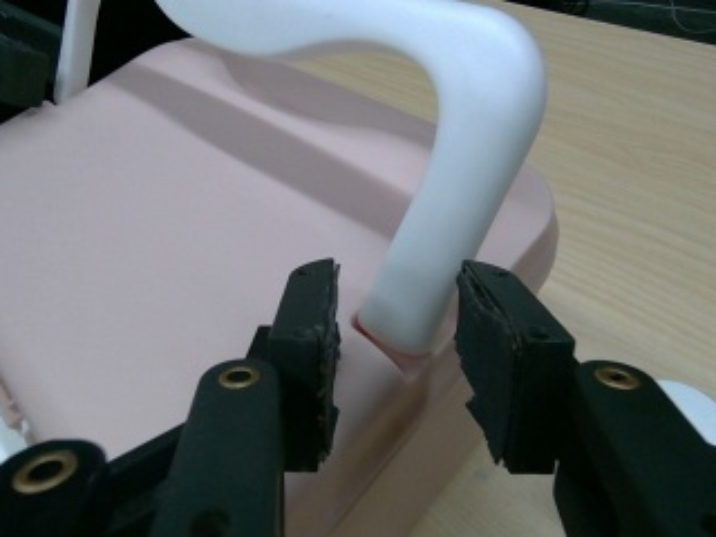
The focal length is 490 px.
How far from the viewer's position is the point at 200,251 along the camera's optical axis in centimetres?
16.6

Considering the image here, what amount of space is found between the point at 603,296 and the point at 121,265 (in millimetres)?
258

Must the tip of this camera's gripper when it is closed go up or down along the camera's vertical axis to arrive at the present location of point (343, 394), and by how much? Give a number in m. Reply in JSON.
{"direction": "down", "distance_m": 0.022}

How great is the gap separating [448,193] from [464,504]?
0.186 meters

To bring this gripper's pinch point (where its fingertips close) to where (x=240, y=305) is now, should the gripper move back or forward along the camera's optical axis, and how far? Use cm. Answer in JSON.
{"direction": "forward", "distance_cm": 3.3}

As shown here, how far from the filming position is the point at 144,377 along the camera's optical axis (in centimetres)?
12.5

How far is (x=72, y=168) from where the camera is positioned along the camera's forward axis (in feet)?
0.643

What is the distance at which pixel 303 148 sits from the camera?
19.4 centimetres

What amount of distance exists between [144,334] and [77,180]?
91 millimetres

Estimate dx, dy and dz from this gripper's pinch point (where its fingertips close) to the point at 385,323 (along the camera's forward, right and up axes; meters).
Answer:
(0.009, -0.001, -0.007)

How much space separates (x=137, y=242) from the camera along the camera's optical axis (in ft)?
0.557

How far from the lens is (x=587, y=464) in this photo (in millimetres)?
69

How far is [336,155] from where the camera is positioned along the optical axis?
0.627ft

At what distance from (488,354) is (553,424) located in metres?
0.015

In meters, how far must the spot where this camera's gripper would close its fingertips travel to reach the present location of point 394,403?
0.025

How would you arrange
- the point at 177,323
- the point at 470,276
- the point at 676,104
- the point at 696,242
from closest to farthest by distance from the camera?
the point at 470,276 < the point at 177,323 < the point at 696,242 < the point at 676,104

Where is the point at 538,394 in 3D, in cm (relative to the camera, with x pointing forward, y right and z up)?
(7.5, 2.8, -1.9)

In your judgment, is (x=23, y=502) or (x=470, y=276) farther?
(x=470, y=276)

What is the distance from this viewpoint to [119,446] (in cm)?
10.6

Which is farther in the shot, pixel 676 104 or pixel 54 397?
pixel 676 104

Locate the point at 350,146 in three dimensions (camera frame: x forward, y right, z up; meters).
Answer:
(0.194, -0.003, 0.049)

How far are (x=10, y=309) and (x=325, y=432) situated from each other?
0.427 ft

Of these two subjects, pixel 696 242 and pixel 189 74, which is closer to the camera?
pixel 189 74

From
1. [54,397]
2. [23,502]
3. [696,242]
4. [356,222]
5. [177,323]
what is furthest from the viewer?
[696,242]

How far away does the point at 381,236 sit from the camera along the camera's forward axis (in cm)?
16.5

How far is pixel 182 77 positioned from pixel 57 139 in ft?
0.207

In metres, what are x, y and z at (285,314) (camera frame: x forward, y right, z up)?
(0.080, -0.012, -0.008)
